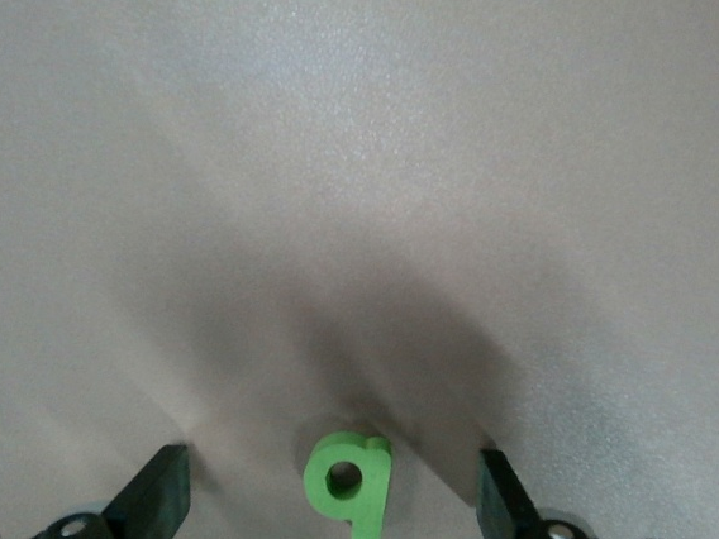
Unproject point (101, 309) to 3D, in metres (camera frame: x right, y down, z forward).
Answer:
(-0.075, 0.012, 0.142)

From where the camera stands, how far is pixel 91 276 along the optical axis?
14.1 centimetres

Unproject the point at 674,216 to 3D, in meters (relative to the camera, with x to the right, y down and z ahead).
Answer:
(0.085, -0.014, 0.132)

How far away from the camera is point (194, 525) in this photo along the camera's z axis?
0.486ft

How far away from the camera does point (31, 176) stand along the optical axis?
0.456 feet

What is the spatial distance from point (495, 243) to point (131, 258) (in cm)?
10.3

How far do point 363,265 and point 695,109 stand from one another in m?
0.097

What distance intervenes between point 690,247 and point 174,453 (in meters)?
0.158

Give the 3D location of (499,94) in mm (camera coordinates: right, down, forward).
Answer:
(37, -46, 131)

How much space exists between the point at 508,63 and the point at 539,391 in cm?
9.0

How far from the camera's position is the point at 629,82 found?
0.129 metres

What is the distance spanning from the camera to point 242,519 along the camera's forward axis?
0.147 metres

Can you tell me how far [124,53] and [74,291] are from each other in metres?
0.068

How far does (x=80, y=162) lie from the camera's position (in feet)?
0.452

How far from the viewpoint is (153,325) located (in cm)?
14.2

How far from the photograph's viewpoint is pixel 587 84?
0.129m

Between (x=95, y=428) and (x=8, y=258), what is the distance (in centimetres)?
5.6

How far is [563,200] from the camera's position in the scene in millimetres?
133
